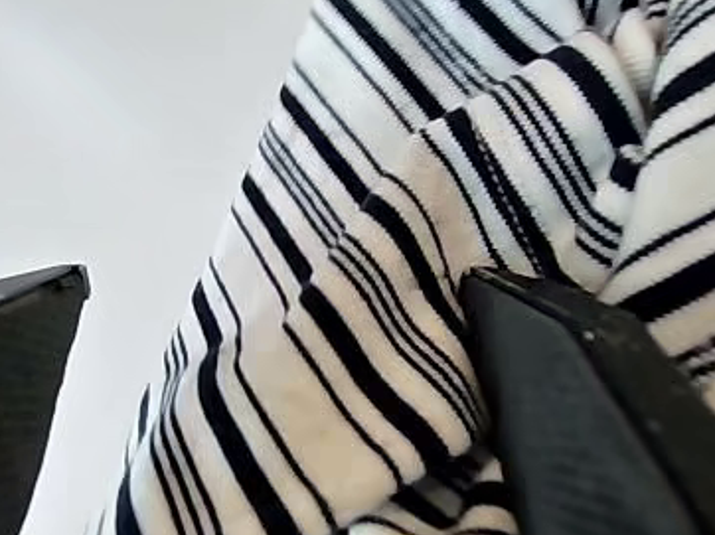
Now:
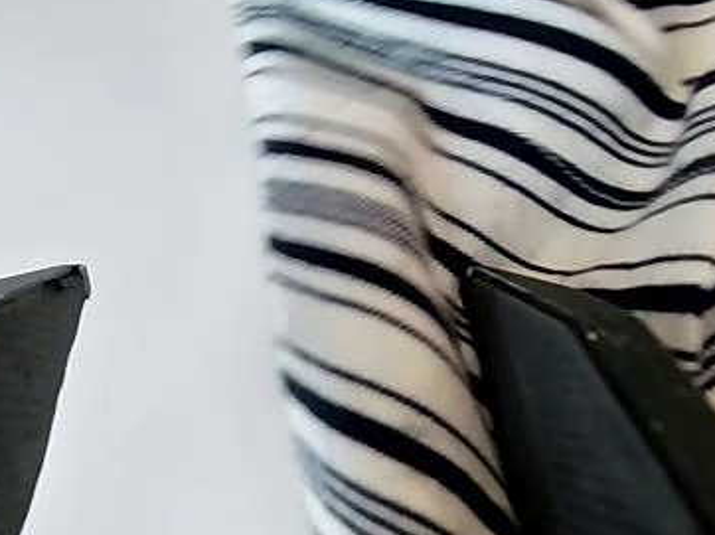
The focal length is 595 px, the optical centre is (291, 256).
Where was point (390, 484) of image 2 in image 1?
moved
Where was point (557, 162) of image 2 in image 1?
moved
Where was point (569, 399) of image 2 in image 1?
on the gripper
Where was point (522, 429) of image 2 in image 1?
on the gripper
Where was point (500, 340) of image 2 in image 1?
on the gripper
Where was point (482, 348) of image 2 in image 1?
on the gripper
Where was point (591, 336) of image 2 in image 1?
on the gripper
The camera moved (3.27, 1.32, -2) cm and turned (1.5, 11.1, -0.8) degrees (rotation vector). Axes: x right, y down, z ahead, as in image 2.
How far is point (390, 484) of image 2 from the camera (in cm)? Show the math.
Match in image 1: it moved, so can't triangulate
Estimated depth ≈ 7.7 cm
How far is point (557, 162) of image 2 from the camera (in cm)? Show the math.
Match in image 1: it moved, so can't triangulate
Estimated depth ≈ 10.2 cm
